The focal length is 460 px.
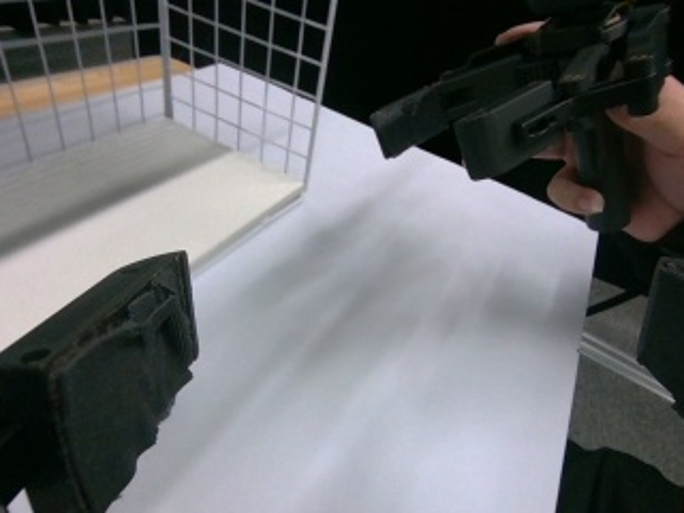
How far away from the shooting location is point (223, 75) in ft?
1.88

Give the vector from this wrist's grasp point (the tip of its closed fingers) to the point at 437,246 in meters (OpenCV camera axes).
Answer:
(0.063, -0.015, 0.275)

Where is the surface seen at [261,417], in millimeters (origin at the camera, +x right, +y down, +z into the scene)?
(-41, 84, 242)

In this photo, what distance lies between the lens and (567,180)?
9.68 inches

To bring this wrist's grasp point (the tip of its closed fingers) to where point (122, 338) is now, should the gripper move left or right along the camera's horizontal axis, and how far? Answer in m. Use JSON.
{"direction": "left", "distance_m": 0.050}

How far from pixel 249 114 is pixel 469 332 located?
32.9 centimetres

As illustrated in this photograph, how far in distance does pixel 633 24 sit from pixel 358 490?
0.788 feet

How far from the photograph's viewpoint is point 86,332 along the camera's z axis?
65 millimetres

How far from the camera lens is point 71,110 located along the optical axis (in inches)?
17.31

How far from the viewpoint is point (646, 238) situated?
267 millimetres

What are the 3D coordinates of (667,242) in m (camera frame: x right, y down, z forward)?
(0.193, -0.008, 0.260)

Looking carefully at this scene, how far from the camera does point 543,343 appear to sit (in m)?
0.32

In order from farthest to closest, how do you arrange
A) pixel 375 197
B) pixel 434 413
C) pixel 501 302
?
1. pixel 375 197
2. pixel 501 302
3. pixel 434 413

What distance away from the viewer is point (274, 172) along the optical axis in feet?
1.32

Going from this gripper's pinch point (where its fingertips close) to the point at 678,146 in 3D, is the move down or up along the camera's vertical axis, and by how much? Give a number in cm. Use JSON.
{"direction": "up", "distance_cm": 6.2}

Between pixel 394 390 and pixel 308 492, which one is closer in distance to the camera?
pixel 308 492

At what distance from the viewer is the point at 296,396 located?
0.837ft

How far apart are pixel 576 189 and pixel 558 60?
0.227 feet

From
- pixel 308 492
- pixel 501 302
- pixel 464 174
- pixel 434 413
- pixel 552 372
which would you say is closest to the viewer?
pixel 308 492

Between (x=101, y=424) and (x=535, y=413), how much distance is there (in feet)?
0.87

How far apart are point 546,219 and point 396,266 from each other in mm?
198

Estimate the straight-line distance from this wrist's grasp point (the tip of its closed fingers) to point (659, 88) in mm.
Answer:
126

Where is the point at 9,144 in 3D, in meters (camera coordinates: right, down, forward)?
(-0.261, -0.088, 0.379)

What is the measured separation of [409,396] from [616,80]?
0.19 meters

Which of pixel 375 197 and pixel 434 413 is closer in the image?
pixel 434 413

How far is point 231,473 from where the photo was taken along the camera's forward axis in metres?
0.22
